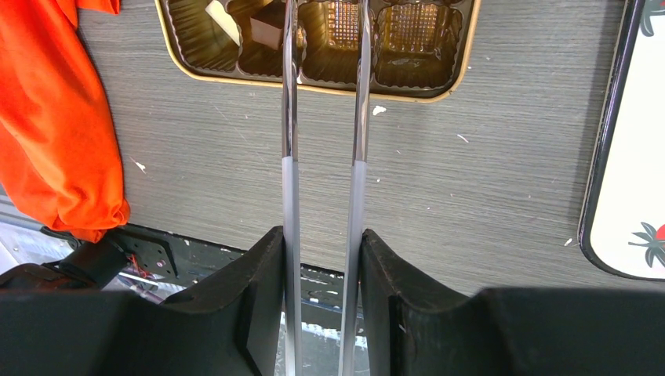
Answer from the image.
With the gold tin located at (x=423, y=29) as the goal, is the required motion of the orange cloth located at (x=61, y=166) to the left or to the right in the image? Right
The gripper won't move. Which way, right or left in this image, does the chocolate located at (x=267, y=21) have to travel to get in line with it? Right
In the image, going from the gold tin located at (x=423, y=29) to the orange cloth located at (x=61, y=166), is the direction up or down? Down
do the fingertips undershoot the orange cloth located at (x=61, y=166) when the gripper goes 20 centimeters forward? No
